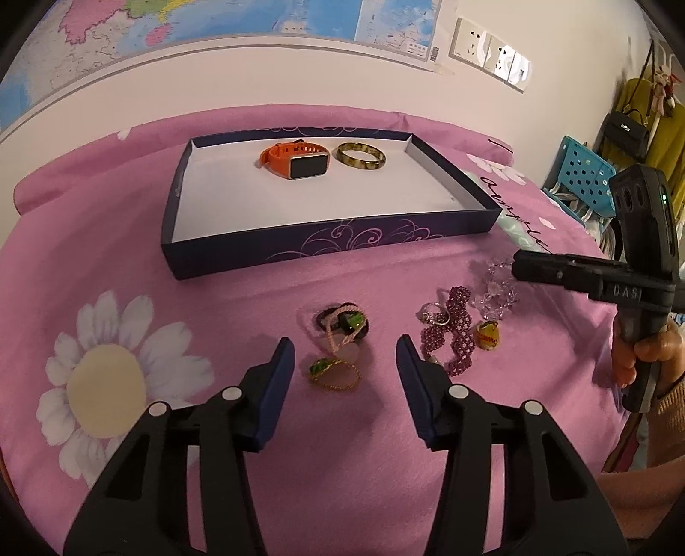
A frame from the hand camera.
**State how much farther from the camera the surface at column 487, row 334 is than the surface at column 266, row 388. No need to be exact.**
by 7 centimetres

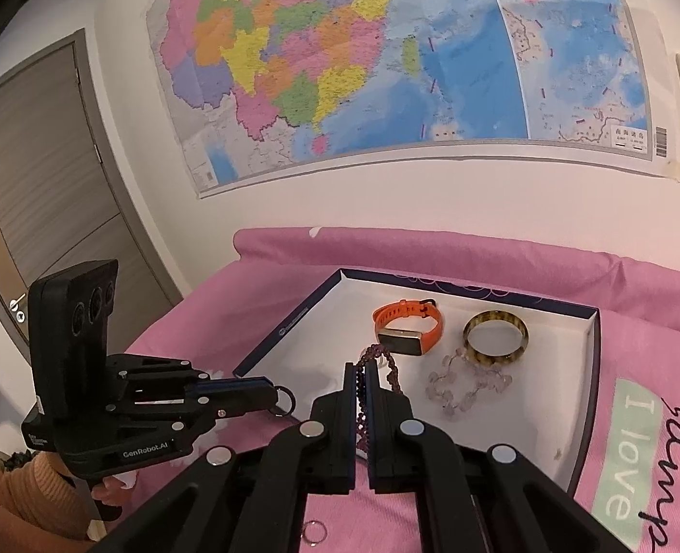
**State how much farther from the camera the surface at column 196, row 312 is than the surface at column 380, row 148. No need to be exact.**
by 13 centimetres

